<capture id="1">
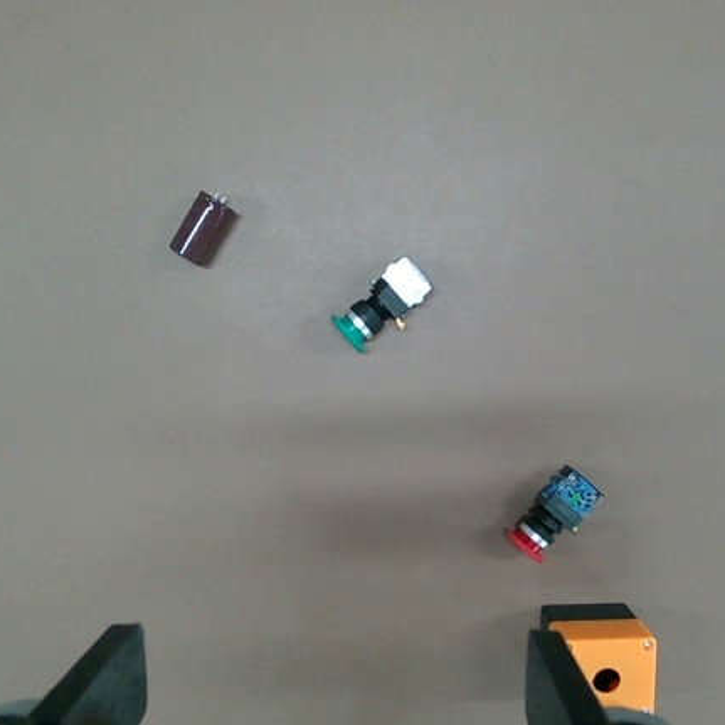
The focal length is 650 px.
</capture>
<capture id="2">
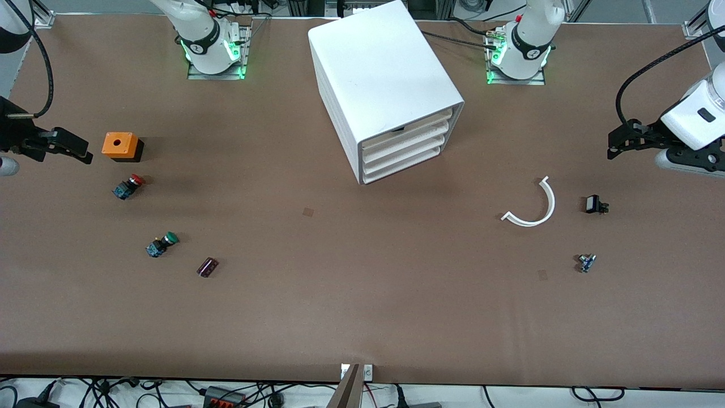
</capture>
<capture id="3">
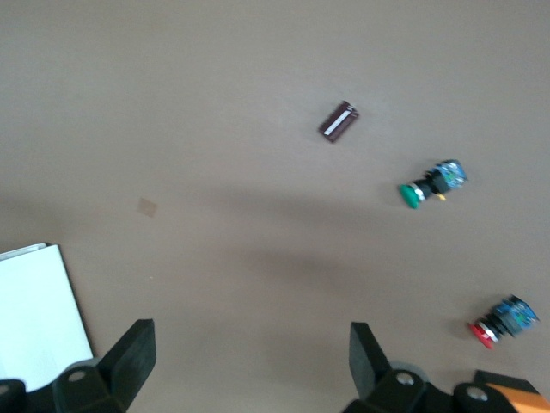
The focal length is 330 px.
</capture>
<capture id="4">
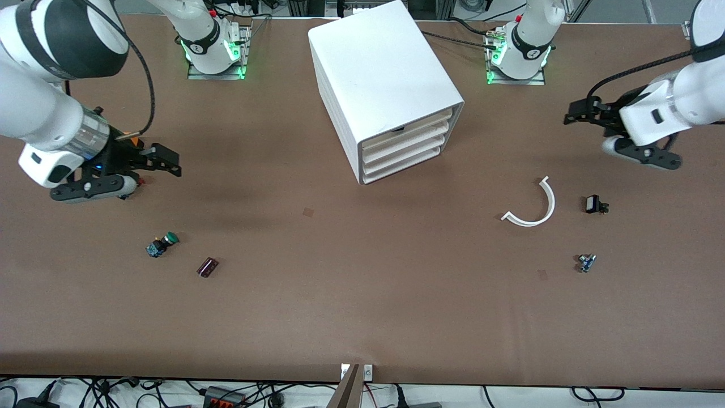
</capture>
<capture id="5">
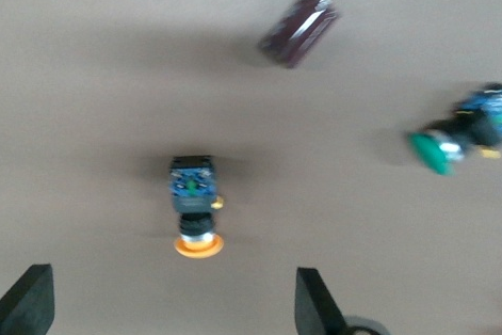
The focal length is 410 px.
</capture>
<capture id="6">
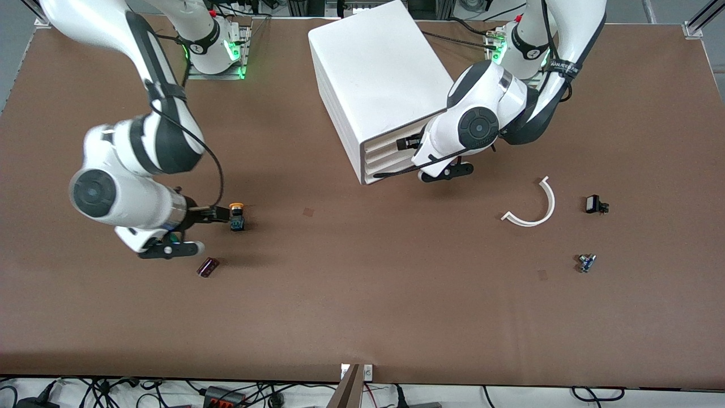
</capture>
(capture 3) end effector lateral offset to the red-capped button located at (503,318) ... 32 centimetres to the right
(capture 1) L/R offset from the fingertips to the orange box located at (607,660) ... 19 centimetres to the right
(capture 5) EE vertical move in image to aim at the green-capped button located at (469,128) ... up
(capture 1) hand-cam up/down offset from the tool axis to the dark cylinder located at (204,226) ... 16 centimetres up
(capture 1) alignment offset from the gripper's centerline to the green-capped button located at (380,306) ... 1 centimetre to the right and 10 centimetres up
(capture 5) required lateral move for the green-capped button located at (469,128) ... right
